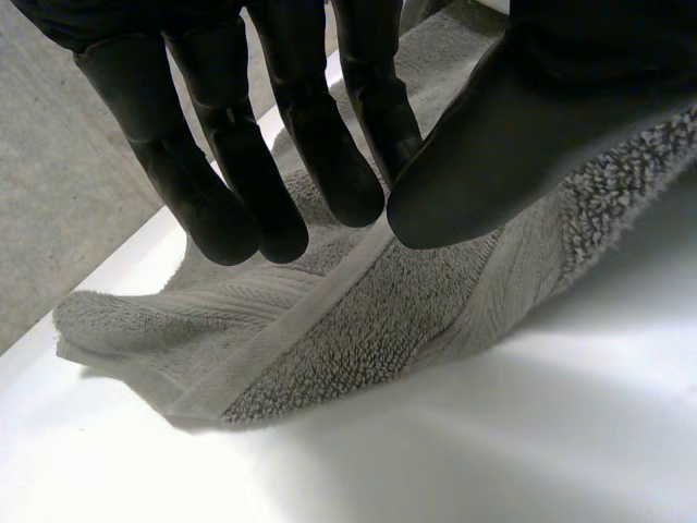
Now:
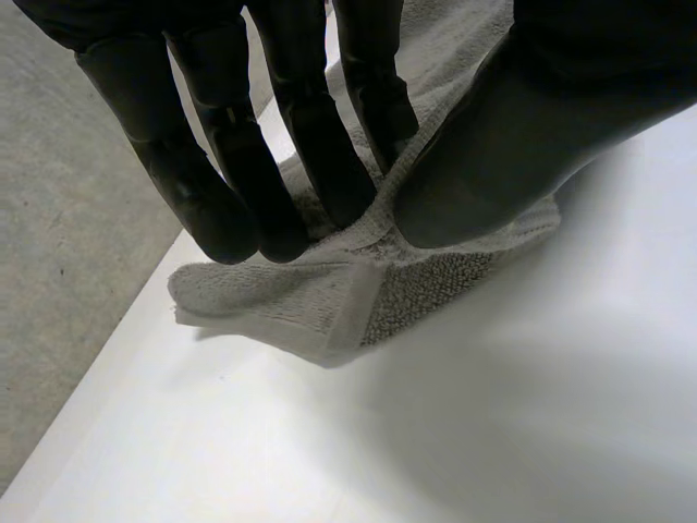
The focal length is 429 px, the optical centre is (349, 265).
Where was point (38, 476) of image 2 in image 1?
out of view
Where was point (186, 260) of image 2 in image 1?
[118, 273]
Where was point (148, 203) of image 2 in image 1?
[98, 203]
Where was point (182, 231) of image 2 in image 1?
[129, 239]
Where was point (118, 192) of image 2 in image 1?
[66, 185]
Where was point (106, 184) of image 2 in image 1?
[54, 175]
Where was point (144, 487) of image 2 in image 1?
out of view
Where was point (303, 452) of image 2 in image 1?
out of view
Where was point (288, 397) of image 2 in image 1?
[128, 479]
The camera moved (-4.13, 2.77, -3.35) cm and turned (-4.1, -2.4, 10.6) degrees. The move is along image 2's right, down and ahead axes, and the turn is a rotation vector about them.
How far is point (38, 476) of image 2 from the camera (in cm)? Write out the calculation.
Same point in image 1: out of view, so can't triangulate
Depth by eye ≈ 47.9 cm
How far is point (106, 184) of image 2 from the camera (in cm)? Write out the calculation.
Same point in image 1: (54, 175)
Lens distortion: small
With the camera's turn undone = (54, 175) rotated by (4.1, 2.4, -10.6) degrees = (62, 199)
Parallax in x = 62 - 106 = -44 px
Pixels from centre = 62 - 349 = -287 px
Depth = (focal length × move right - pixels from centre × move ahead) / parallax = (429 × (-4.13) - (-287) × (-3.35)) / (-44) = (-1771.77 - 961.45) / (-44) = -2733.22 / (-44) = 62.1 cm
